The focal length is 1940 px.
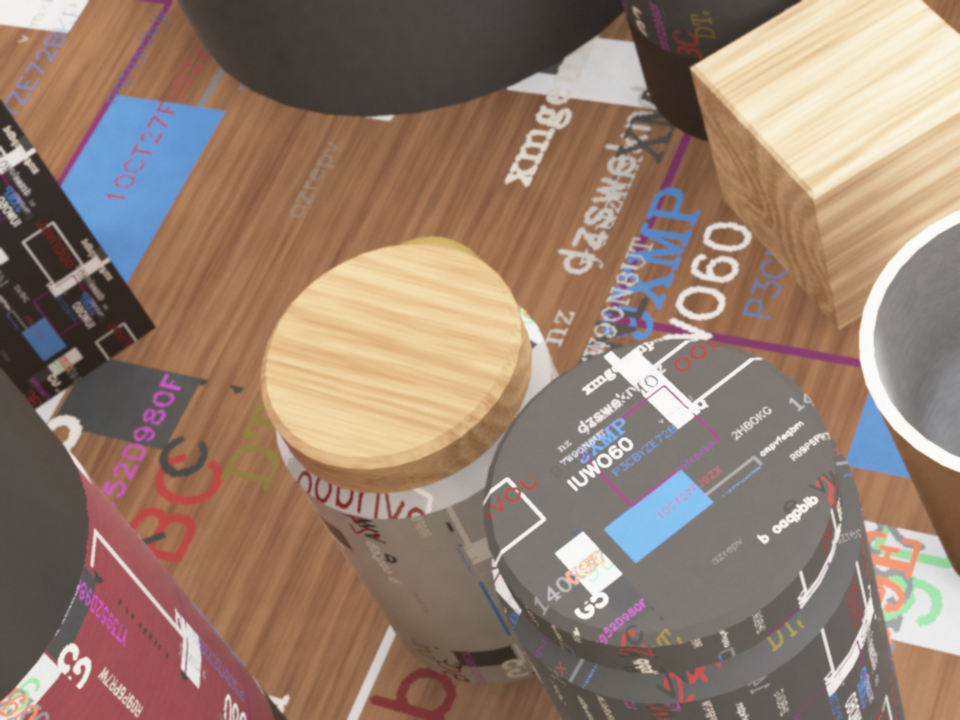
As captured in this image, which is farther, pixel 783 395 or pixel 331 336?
pixel 331 336

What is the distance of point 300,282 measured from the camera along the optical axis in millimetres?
628

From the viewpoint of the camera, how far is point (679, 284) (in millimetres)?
588

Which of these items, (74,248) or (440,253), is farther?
(74,248)

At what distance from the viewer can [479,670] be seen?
0.515 meters

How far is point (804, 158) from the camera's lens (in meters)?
0.521

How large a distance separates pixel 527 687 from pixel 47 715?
16.8 cm

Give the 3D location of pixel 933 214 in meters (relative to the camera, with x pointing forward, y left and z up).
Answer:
(0.545, -0.128, 0.041)

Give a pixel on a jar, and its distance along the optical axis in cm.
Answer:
(409, 437), 43.7 cm

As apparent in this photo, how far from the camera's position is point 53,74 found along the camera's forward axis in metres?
0.719

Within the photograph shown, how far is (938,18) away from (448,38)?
0.544ft

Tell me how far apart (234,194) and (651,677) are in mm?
336

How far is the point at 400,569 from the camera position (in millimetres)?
472

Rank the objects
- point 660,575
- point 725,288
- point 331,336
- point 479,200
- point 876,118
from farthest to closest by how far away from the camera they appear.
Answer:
1. point 479,200
2. point 725,288
3. point 876,118
4. point 331,336
5. point 660,575

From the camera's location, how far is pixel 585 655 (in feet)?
1.198

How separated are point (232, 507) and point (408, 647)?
87 mm

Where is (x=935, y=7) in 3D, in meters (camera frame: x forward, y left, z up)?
(0.624, -0.147, 0.114)

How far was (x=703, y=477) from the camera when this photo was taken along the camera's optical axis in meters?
0.368
